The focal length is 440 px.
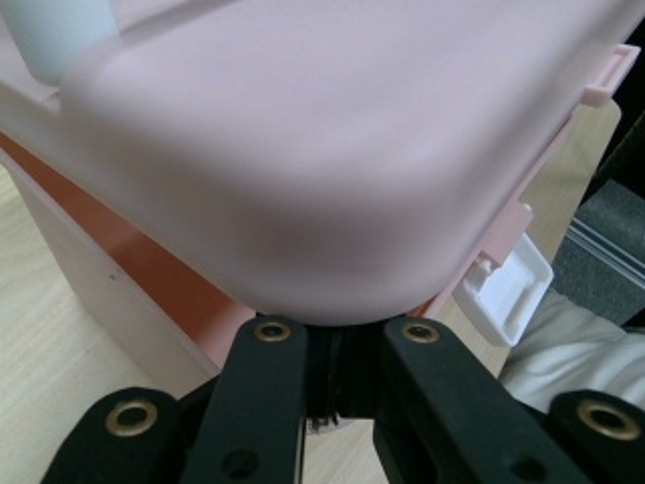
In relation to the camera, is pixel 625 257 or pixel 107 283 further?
pixel 625 257

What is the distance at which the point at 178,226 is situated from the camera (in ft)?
0.268

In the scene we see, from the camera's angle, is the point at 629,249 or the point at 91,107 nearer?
the point at 91,107

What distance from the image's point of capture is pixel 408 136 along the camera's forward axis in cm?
7.3

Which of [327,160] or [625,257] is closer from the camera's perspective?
[327,160]

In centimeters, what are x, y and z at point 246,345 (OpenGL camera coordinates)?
(-1.2, -1.7, -7.0)

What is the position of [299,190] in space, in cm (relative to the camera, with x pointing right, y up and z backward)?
(-0.4, 0.8, -6.7)

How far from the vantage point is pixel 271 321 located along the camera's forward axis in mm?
76

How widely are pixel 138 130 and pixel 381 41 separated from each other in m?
0.052

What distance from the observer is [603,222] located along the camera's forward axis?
53.22 inches

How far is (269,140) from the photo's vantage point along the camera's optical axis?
70 mm

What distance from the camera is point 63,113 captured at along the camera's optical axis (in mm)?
83

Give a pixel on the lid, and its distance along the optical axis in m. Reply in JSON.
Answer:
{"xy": [309, 152], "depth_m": 0.069}

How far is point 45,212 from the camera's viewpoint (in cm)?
13.3

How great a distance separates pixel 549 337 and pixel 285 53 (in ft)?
1.143

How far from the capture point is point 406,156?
7.1cm

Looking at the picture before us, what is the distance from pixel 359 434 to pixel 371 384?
0.560 ft

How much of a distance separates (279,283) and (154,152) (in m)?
0.032
